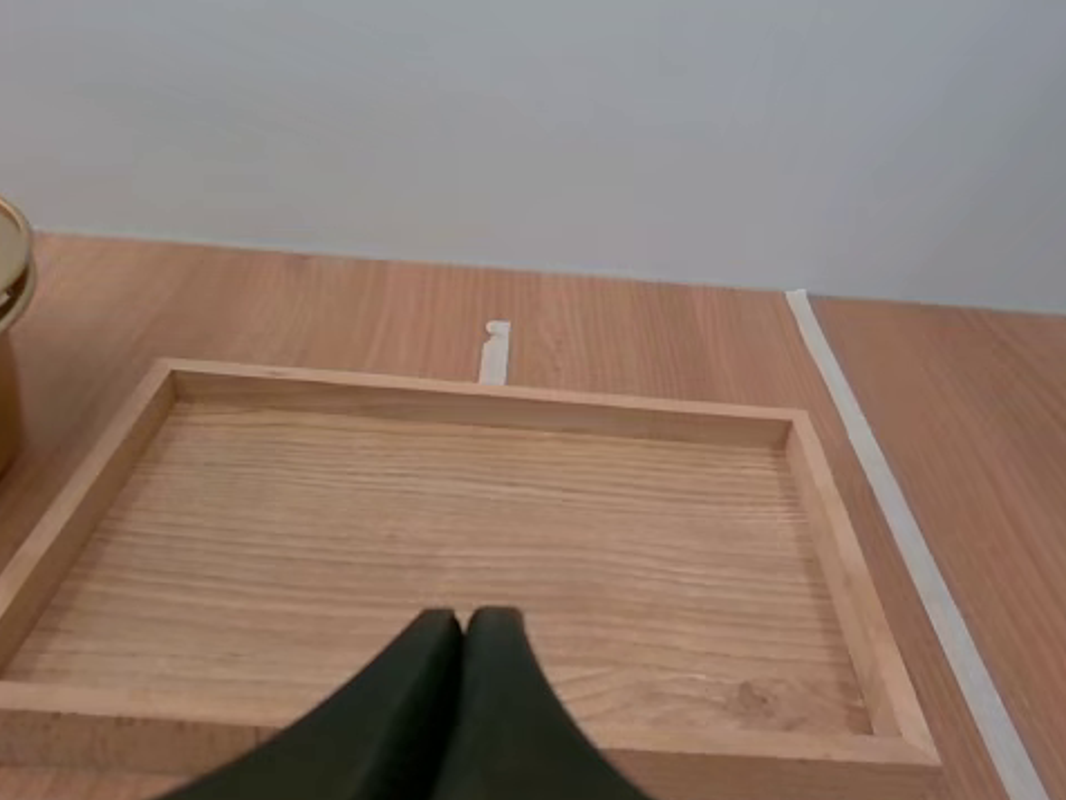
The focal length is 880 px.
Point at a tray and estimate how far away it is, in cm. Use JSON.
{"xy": [260, 521], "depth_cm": 29.5}
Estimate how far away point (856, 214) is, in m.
0.463
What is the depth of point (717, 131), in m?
0.437
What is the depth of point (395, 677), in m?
0.091
